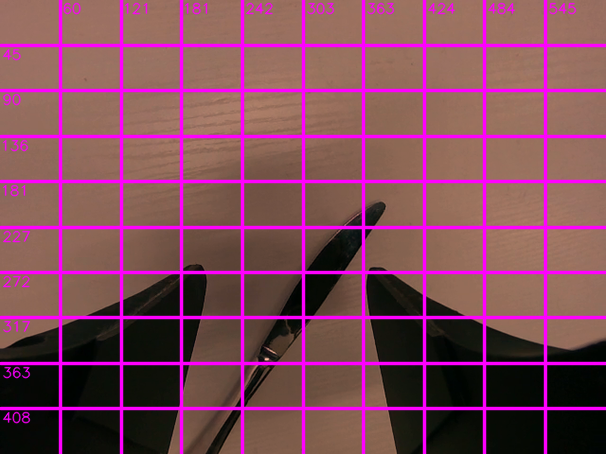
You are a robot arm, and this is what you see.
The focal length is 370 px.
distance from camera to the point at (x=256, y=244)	6.8 in
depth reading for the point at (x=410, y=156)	6.9 in
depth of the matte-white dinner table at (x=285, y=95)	6.5 in
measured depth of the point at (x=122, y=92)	6.1 in
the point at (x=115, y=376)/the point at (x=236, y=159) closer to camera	the point at (x=115, y=376)
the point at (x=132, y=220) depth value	6.5 in
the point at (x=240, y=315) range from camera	7.0 in
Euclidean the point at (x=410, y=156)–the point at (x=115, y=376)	5.9 in
